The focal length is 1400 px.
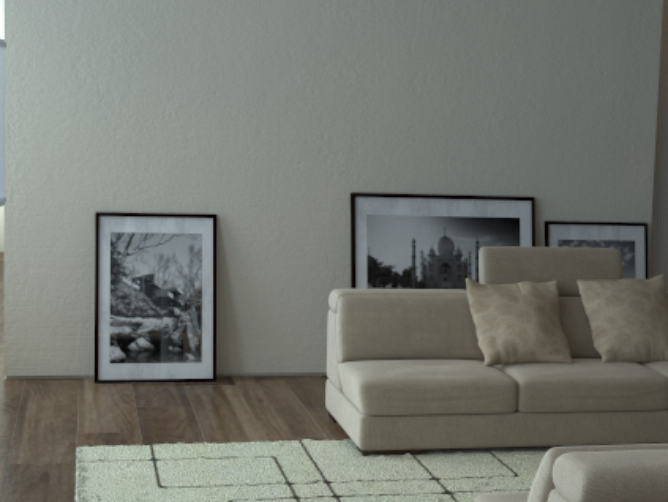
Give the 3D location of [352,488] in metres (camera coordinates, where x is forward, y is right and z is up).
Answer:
(5.97, 0.08, -1.01)

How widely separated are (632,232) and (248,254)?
2.48 metres

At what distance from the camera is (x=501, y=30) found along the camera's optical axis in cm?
871

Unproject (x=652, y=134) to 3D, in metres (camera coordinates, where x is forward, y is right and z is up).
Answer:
(8.95, 2.07, 0.76)

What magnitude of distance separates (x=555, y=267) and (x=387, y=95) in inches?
72.8

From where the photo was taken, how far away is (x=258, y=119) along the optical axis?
851 cm

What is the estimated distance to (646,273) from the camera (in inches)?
352

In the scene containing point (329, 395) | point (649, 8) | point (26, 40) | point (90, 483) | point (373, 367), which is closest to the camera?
point (90, 483)

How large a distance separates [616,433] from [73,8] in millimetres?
3973

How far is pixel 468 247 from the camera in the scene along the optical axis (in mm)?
8733

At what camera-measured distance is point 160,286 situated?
8420 mm

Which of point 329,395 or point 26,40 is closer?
point 329,395

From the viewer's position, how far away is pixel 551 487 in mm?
3862

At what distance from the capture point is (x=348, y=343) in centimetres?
702

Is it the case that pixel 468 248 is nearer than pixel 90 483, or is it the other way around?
pixel 90 483

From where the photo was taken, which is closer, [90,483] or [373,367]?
[90,483]

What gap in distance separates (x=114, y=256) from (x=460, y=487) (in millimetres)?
3146

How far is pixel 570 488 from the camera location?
12.0 ft

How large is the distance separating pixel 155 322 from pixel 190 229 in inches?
23.2

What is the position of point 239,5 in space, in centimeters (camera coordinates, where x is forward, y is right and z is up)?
(843, -55, 145)

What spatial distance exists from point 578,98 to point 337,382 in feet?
9.26

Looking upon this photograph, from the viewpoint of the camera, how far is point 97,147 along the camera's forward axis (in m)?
8.37

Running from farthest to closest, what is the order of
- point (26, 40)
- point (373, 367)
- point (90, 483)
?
point (26, 40) → point (373, 367) → point (90, 483)
